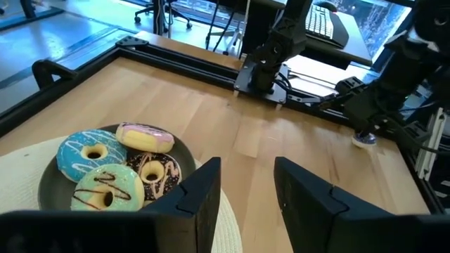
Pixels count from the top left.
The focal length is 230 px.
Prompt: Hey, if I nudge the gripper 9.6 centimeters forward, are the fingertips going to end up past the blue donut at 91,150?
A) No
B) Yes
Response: A

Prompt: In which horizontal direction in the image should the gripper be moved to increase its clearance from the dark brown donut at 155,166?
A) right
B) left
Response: A

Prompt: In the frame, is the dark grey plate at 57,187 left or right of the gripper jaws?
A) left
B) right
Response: A

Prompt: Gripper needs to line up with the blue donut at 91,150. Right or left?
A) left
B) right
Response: A

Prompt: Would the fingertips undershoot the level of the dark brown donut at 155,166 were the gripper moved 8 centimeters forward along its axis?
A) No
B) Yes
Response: B

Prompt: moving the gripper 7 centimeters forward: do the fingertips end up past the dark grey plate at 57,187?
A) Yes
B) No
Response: B

